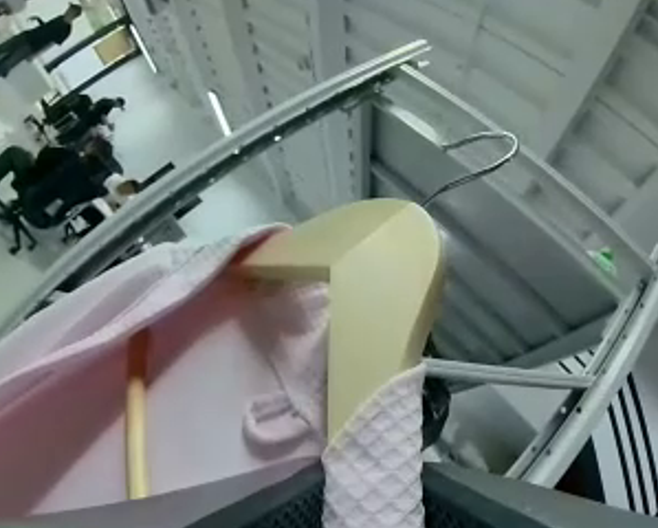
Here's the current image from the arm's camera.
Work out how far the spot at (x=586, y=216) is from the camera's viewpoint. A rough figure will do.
Its depth is about 0.45 m.

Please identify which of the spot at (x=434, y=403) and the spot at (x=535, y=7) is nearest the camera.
Should be the spot at (x=434, y=403).

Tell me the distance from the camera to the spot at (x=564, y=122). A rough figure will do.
Looks like 1.11 m.

